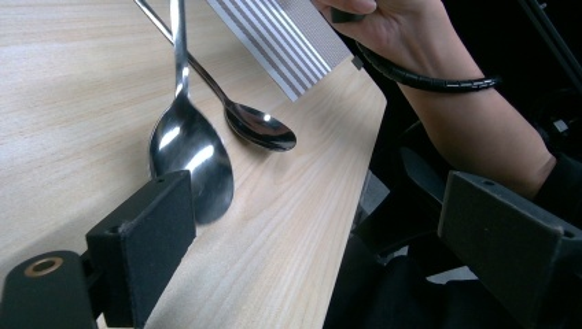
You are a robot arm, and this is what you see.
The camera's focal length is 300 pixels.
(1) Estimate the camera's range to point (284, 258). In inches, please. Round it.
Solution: Close to 6 in.
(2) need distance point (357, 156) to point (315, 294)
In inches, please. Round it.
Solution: Around 7 in.
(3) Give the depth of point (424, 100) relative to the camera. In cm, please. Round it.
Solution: I'd estimate 27 cm.
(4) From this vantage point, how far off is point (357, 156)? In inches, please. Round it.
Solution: About 12 in.
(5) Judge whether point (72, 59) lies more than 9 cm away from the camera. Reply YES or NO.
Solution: YES
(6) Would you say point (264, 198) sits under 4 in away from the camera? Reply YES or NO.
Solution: NO
